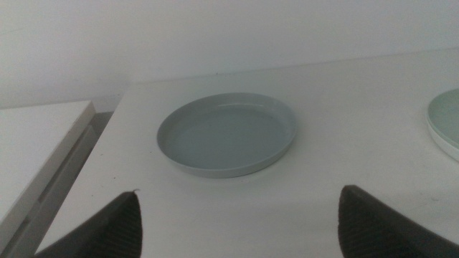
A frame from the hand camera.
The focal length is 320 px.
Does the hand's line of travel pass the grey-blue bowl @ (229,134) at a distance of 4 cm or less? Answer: no
